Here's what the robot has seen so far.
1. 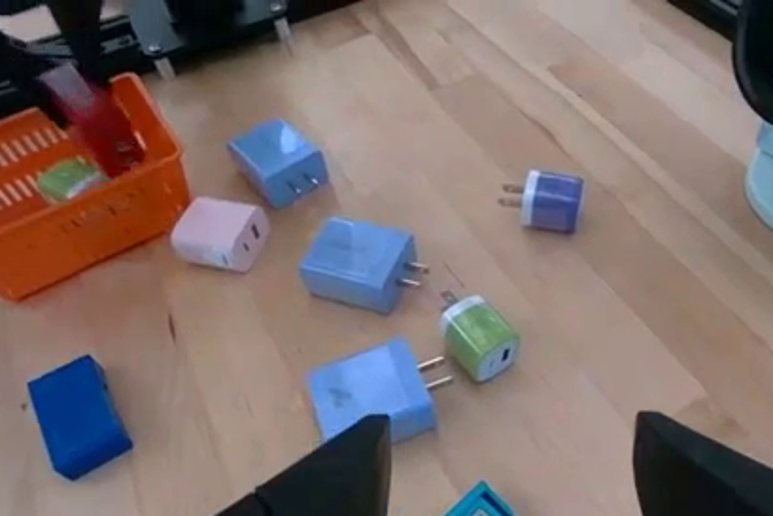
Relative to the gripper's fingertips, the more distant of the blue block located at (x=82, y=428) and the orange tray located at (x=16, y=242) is the orange tray.
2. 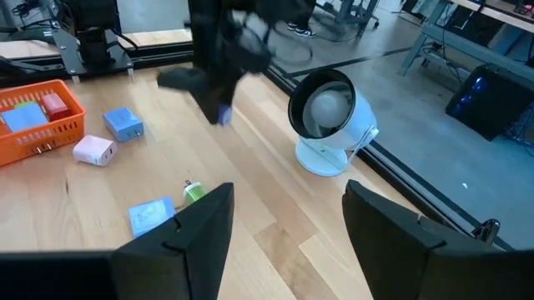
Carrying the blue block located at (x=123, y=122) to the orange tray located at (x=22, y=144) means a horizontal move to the left in the frame.
